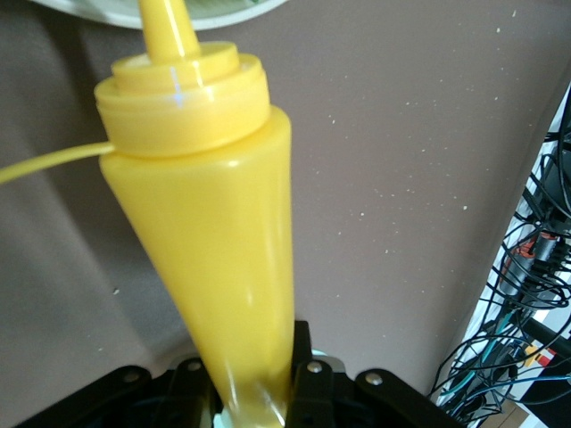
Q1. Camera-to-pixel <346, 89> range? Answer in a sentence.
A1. That's 8.2 inches.

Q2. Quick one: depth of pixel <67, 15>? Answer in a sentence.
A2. The camera is 4.7 inches from pixel <67, 15>.

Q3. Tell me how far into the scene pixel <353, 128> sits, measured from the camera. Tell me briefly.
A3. 8.9 inches from the camera.

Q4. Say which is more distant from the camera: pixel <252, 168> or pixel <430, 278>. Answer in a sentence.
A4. Pixel <430, 278> is deeper.

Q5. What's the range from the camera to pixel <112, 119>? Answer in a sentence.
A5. It's 2.5 inches away.

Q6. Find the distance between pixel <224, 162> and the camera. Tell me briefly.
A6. 2.5 inches, roughly.

